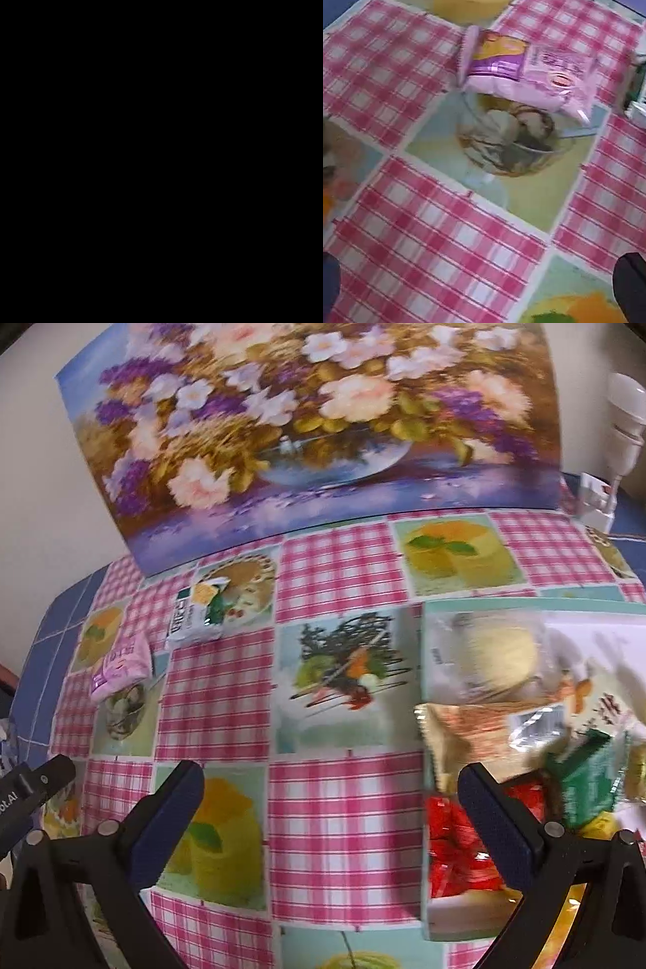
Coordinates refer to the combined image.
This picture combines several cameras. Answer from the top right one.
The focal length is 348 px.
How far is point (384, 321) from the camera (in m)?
0.194
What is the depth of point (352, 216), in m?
0.222
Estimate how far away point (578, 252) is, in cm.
21.9
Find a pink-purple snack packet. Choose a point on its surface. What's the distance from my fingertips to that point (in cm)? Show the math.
Where the fingertips would meet: pixel (473, 249), depth ≈ 13.1 cm
Pink-purple snack packet: pixel (527, 70), depth ≈ 23.6 cm
Ahead = object depth − fingertip depth = 23.6 − 13.1 = 10.5 cm
Right of the fingertips ≈ 3.8 cm
Down from the fingertips ≈ -9.7 cm
Distance = √(ahead² + right² + down²) = √(10.5² + 3.8² + (-9.7)²) = 14.8 cm
